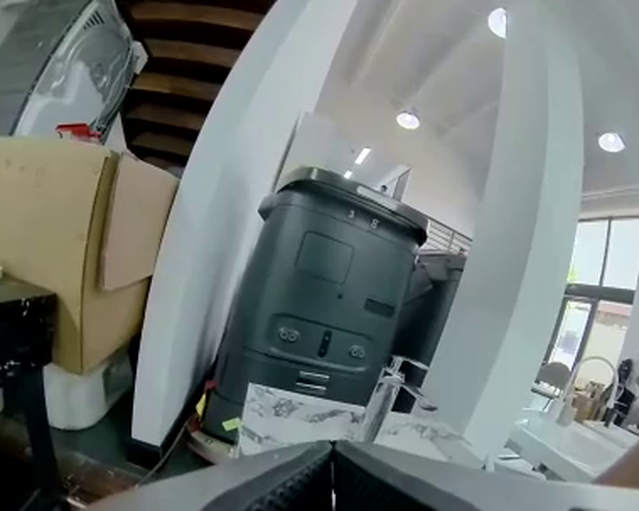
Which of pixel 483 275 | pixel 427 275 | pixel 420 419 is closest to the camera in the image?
pixel 420 419

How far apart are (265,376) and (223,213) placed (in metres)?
0.52

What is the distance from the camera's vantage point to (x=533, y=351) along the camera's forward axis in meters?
0.52

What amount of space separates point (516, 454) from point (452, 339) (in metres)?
0.45

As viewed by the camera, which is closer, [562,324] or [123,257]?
[123,257]

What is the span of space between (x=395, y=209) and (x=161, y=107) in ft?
7.32

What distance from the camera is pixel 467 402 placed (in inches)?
20.30

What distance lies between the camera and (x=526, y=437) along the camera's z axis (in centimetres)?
49.3

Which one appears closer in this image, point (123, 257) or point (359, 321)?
point (123, 257)

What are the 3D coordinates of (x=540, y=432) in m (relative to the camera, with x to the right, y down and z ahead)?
(0.745, 0.542, 0.539)

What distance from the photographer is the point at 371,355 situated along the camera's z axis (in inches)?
30.56

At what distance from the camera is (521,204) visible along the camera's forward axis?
60.2cm

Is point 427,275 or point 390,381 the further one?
point 427,275

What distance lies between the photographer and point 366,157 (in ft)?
17.33

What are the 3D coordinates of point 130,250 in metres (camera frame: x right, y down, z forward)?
(-0.394, -0.028, 0.477)

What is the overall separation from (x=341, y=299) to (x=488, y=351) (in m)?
0.43

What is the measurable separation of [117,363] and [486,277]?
141.4 centimetres

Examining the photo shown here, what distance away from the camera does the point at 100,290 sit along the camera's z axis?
0.42m

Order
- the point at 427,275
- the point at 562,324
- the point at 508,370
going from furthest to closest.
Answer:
the point at 562,324 → the point at 427,275 → the point at 508,370

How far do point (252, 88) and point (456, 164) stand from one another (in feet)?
19.07

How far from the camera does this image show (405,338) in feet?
3.55

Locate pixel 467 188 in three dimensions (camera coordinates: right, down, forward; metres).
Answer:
(3.230, -1.617, 5.262)

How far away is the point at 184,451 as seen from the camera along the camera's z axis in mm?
634
